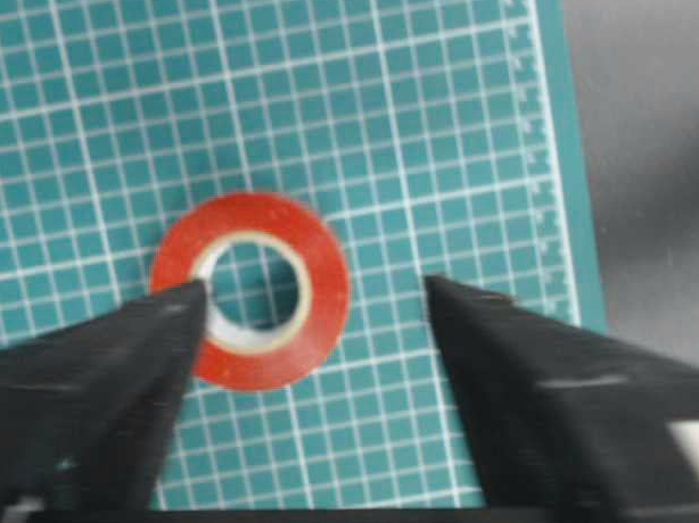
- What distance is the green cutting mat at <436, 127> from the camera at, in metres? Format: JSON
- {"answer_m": 0.235}
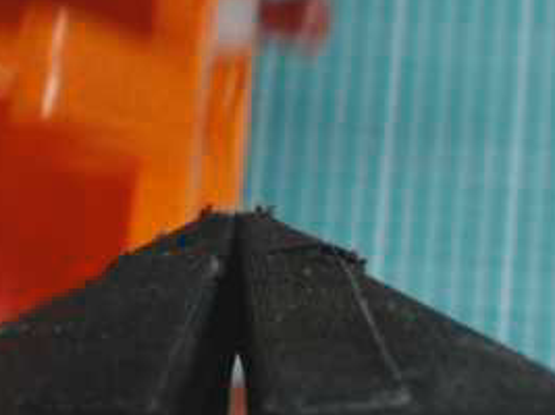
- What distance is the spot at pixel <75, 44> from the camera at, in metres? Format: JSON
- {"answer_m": 0.238}
